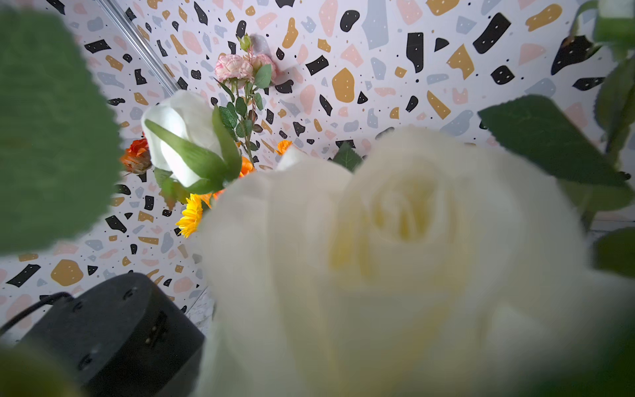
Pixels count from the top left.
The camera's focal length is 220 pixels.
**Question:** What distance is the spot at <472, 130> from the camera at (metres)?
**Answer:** 0.404

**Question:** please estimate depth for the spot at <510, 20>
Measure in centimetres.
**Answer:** 29.5

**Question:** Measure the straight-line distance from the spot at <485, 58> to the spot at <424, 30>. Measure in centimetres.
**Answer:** 9.9

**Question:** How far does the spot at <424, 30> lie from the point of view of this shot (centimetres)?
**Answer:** 34.7

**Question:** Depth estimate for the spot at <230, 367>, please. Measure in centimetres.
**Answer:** 6.7

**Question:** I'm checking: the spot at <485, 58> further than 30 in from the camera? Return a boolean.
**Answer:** False

